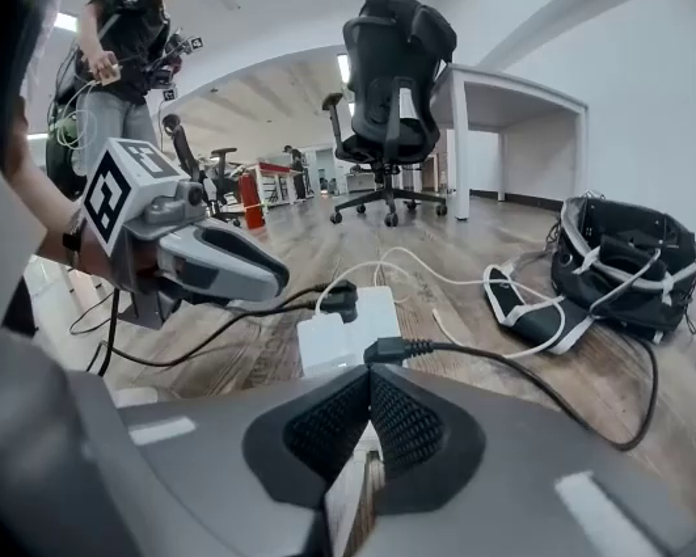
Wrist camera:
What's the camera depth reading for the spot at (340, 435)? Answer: 7.8 centimeters or so.
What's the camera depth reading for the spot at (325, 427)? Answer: 6.9 centimeters or so.
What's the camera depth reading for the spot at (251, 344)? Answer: 27.4 centimeters or so.
